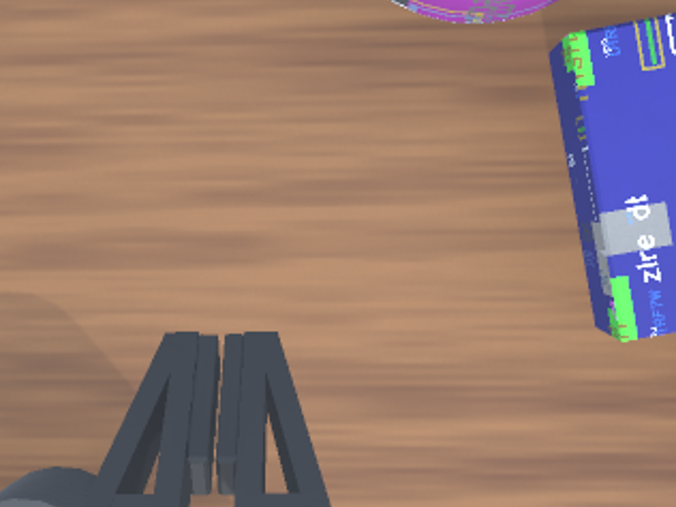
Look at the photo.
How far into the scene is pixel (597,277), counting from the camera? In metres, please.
Somewhere near 0.248 m.
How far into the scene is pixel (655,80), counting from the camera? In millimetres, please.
Approximately 231 mm.
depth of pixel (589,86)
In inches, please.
Somewhere near 9.1 in.
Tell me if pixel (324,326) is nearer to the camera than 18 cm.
nope
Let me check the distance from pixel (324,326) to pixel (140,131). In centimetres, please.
Roughly 6.4 cm in a straight line.
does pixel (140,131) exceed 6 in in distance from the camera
yep
